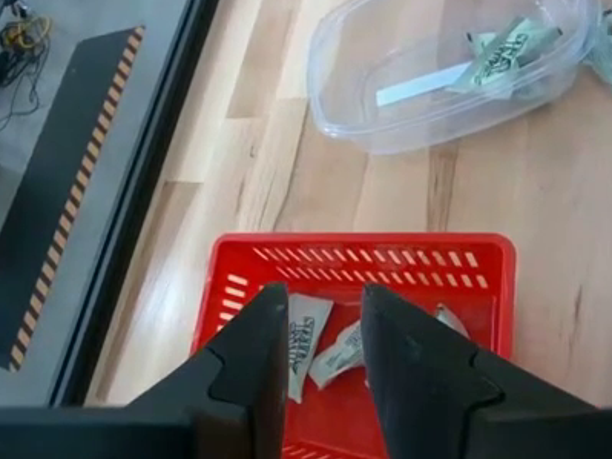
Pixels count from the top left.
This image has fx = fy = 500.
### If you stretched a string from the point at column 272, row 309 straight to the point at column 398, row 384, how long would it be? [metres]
0.025 metres

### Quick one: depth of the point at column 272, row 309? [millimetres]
91 millimetres

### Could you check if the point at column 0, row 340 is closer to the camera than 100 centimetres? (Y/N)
N

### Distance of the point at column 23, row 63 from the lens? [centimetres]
241.7 centimetres

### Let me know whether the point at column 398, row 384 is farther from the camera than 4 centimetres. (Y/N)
Y

